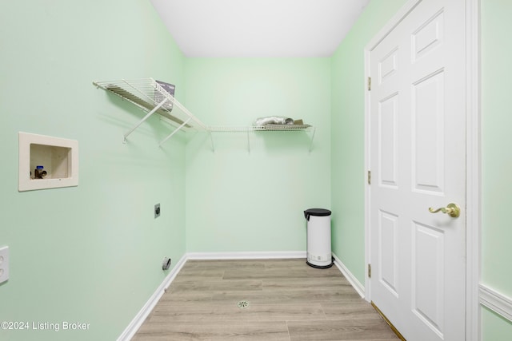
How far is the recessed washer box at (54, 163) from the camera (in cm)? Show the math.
Edges: (18, 161), (78, 161)
True size ~ 25.0 cm
Size in pixels = 78 - 18 = 60 px
Focal length ~ 200 px
Depth = focal length * true size / size in pixels = 200 * 25.0 / 60 = 83.3 cm
